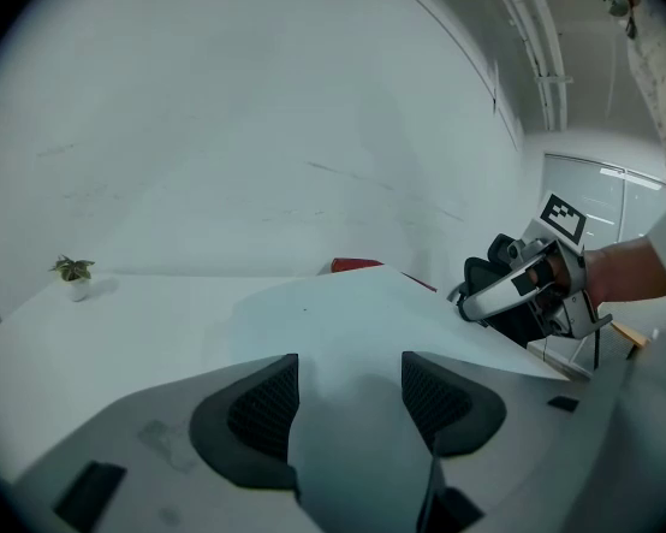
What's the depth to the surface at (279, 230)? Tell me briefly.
Maybe 48.2 cm.
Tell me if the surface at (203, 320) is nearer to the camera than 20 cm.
Nope.
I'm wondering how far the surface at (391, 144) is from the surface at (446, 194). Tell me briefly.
About 44.6 cm, straight-line.
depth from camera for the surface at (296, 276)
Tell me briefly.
About 54.7 cm from the camera.
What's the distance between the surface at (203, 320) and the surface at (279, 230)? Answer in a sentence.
It's about 29.7 cm.
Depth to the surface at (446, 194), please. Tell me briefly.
Estimated at 78.6 cm.
